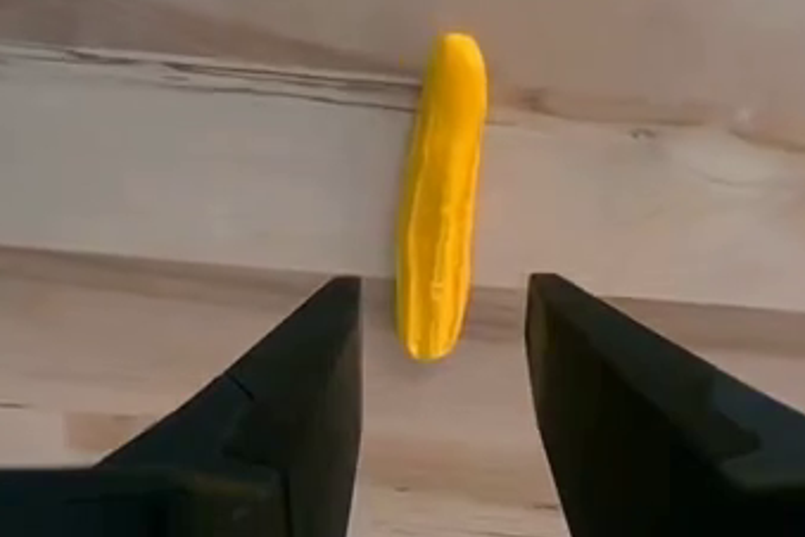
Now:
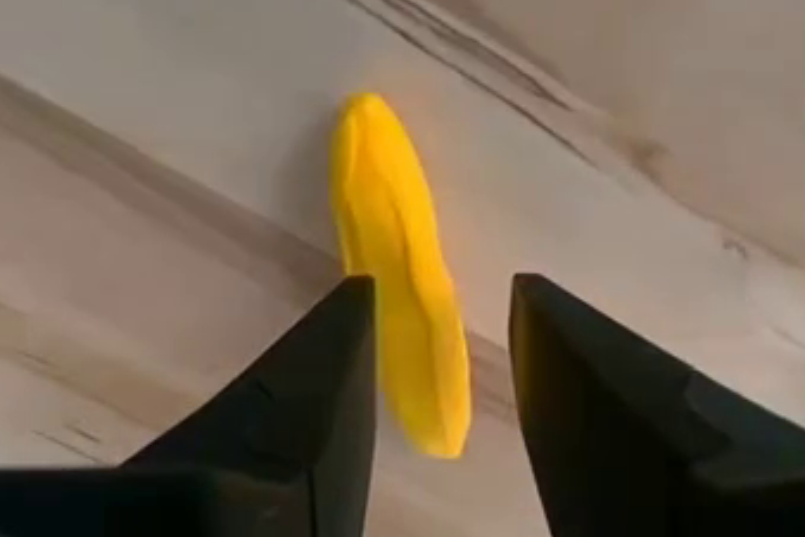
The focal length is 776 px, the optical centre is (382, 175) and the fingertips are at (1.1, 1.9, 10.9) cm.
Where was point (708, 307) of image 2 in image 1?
[650, 188]
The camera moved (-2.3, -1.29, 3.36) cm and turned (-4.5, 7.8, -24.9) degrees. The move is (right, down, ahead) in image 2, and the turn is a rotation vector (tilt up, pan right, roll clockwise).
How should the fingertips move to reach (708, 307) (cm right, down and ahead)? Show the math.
Match in image 1: (650, 188)
Lens distortion: small
Corrected for the turn = (650, 188) rotated by (4.5, -7.8, 24.9) degrees = (523, 215)
Parallax in x = 523 - 708 = -185 px
Pixels from centre = 523 - 382 = 141 px
Depth = (focal length * move right - pixels from centre * move ahead) / parallax = (776 * (-2.3) - 141 * 3.36) / (-185) = (-1784.8 - 473.76) / (-185) = -2258.56 / (-185) = 12.2 cm
Right of the camera = (x - centre x) * depth / focal length = (708 - 382) * 12.2 / 776 = 5.1 cm
Down from the camera = (y - centre y) * depth / focal length = (307 - 175) * 12.2 / 776 = 2.1 cm
Offset = (right, down, depth) - fingertips = (5.1, 2.1, 12.2) - (1.1, 1.9, 10.9) = (4.0, 0.2, 1.3) cm
If I closed now, would that point be between the fingertips? maybe
